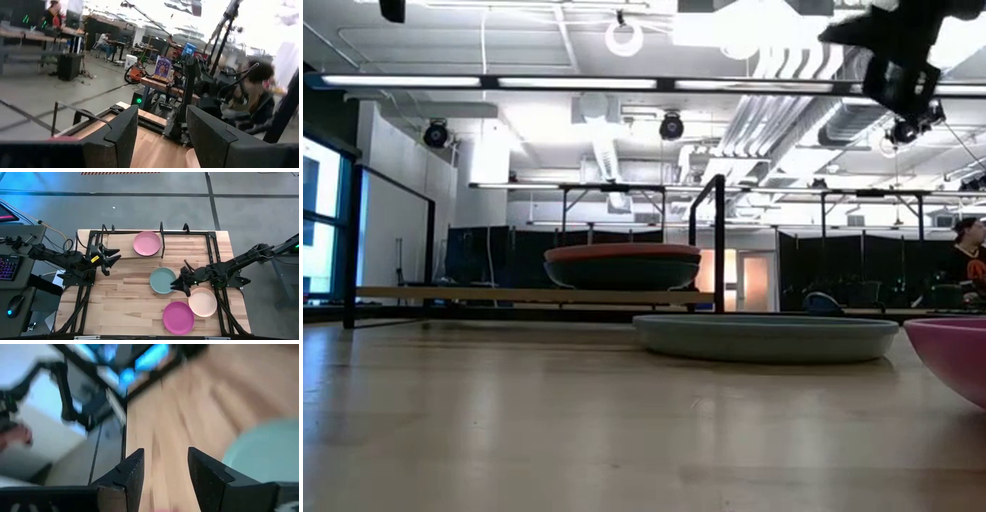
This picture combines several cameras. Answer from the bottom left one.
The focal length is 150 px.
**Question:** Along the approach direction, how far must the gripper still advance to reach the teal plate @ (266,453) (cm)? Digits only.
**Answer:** 12.8

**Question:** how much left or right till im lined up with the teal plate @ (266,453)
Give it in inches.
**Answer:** right: 7.2

